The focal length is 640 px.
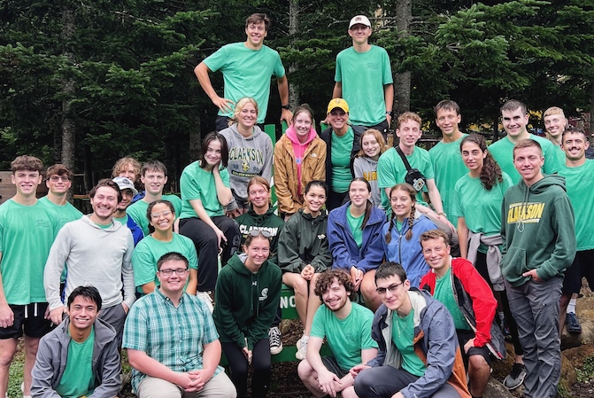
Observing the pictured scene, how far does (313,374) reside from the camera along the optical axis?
4786mm

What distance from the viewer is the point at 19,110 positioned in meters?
10.4

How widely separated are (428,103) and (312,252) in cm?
750

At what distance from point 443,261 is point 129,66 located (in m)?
7.51

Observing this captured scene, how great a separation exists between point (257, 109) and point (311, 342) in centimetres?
265

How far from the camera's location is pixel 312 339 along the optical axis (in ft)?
15.7

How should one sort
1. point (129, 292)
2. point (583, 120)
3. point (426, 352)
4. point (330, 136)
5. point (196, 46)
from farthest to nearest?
point (583, 120)
point (196, 46)
point (330, 136)
point (129, 292)
point (426, 352)

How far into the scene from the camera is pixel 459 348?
14.6 ft

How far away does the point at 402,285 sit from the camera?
13.8ft

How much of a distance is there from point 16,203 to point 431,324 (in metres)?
3.30

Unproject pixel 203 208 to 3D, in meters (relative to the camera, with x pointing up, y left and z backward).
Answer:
(-0.09, 0.86, -5.90)

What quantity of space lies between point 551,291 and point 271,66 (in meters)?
4.03

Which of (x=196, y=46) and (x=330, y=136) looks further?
(x=196, y=46)

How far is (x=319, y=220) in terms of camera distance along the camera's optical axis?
551 centimetres

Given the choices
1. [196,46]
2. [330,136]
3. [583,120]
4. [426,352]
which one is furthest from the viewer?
[583,120]

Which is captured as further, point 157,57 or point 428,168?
point 157,57

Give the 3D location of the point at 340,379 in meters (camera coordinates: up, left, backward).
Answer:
(-1.35, -0.33, -4.76)

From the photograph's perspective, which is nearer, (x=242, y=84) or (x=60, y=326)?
(x=60, y=326)

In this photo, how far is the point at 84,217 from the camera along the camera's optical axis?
16.1 ft

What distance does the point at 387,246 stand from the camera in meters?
5.23

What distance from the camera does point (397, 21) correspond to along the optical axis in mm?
10400

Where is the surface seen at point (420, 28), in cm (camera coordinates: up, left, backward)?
(280, -204, -1038)

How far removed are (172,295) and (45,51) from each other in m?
7.18
